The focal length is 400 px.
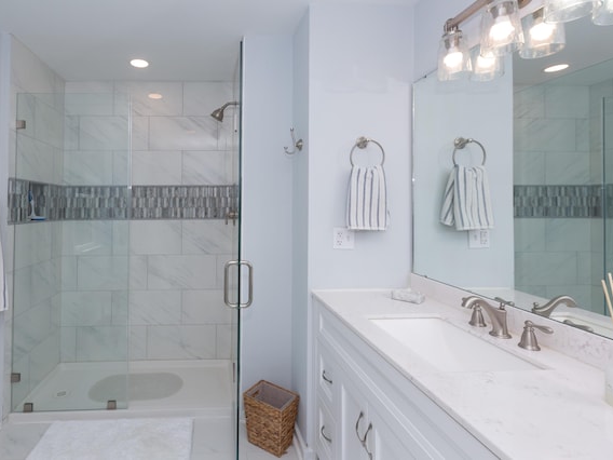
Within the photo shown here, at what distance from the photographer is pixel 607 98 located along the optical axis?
112 cm

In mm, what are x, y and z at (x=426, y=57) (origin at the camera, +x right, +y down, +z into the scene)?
(621, -888, 2067)

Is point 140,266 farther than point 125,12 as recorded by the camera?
Yes

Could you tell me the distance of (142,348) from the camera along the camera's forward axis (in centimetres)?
349

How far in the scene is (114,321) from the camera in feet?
9.30

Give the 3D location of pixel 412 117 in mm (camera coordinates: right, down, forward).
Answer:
(581, -616, 2188)

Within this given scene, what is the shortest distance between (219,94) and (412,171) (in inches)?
82.6

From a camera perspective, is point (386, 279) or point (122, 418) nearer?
point (386, 279)

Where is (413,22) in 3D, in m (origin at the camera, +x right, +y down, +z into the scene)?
(0.59, -1.14, 2.20)

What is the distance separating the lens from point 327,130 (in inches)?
84.2

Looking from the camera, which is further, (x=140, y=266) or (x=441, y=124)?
(x=140, y=266)

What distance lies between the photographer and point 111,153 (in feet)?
8.94

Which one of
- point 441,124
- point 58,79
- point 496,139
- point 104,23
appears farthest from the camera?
point 58,79

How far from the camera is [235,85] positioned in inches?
127

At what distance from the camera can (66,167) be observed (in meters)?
2.74

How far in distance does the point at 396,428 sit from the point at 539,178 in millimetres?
933

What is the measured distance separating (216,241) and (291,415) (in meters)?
1.78

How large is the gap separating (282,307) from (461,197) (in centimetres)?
129

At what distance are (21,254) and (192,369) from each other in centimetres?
158

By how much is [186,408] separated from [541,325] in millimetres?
2307

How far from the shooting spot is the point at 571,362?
3.79ft

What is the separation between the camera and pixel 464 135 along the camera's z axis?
186 centimetres

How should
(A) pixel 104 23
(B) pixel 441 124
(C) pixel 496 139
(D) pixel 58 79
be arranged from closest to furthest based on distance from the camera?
(C) pixel 496 139 < (B) pixel 441 124 < (A) pixel 104 23 < (D) pixel 58 79
